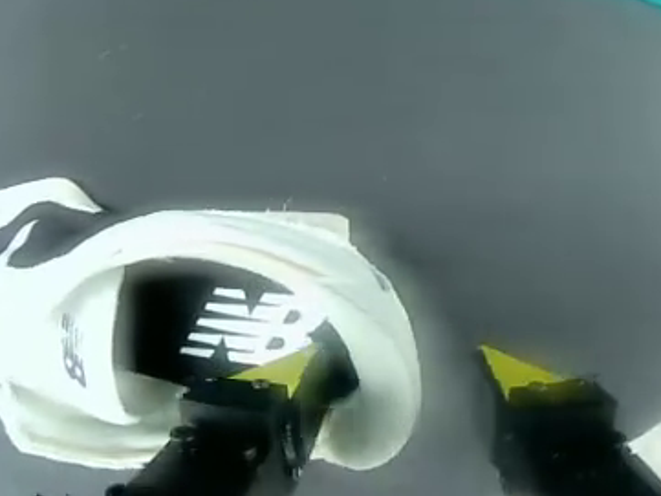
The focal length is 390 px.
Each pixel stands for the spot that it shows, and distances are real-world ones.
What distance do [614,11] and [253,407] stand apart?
0.341 meters

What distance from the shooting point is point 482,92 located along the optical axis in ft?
0.637

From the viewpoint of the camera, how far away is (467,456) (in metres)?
0.209

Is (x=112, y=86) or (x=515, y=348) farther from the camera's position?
(x=515, y=348)

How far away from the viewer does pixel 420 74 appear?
0.191 metres

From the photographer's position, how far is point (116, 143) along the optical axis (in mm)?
182

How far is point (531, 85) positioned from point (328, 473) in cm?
26.5

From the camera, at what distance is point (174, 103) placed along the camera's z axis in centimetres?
18.3

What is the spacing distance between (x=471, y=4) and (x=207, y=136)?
0.173m

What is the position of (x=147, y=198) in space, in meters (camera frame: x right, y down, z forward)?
(-0.097, -0.023, 0.185)

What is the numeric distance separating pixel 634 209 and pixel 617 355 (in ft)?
0.355

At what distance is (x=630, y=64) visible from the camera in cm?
20.1

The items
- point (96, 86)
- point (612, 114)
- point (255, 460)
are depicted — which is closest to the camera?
point (255, 460)

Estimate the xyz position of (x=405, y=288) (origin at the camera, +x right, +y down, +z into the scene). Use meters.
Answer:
(0.038, 0.021, 0.198)

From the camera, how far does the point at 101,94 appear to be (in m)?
0.179

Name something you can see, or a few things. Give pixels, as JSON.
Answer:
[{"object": "dark insole", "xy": [198, 312]}]

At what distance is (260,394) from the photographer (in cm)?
8.8

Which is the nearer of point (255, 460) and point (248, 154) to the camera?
point (255, 460)
